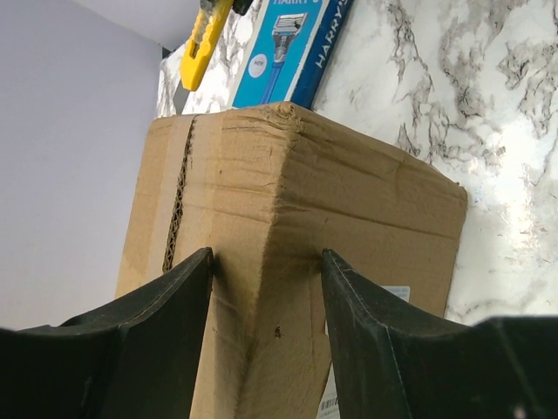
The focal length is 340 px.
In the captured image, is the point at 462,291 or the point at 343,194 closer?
the point at 343,194

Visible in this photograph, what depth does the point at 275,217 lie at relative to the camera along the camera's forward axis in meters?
0.12

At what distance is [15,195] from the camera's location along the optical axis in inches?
19.41

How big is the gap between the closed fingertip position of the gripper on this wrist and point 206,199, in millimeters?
39

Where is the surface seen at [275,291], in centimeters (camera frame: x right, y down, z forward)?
(-0.2, 2.9, 12.9)

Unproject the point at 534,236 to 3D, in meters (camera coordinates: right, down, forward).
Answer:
(0.161, 0.015, 0.215)

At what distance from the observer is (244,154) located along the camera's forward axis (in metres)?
0.14

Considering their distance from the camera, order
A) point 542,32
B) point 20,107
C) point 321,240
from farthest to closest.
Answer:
point 20,107
point 542,32
point 321,240

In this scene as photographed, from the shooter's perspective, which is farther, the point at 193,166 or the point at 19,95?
the point at 19,95

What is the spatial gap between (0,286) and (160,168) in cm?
43.4

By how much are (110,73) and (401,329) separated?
71.0cm

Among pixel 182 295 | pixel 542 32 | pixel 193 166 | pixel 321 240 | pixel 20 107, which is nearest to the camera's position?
pixel 182 295

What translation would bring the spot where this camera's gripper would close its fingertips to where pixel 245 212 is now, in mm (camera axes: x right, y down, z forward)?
(-8, -19, -14)

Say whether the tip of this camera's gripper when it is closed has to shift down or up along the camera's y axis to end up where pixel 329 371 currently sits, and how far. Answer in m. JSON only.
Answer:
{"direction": "down", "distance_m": 0.056}

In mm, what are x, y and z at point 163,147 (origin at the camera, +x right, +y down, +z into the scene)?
(-70, -39, 203)

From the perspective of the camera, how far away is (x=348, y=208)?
0.15 m

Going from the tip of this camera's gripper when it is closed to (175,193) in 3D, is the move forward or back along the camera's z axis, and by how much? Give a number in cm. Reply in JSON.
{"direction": "forward", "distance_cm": 3.3}

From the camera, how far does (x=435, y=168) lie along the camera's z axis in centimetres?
26.7

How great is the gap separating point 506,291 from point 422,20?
9.08 inches

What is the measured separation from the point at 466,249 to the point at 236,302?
0.18m

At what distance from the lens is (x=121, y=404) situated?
2.66 inches

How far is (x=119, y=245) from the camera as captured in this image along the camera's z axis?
1.958ft

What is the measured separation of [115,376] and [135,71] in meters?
0.72

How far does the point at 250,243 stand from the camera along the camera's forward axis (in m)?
0.13

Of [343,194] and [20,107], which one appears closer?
[343,194]

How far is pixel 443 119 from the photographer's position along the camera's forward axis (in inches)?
10.51
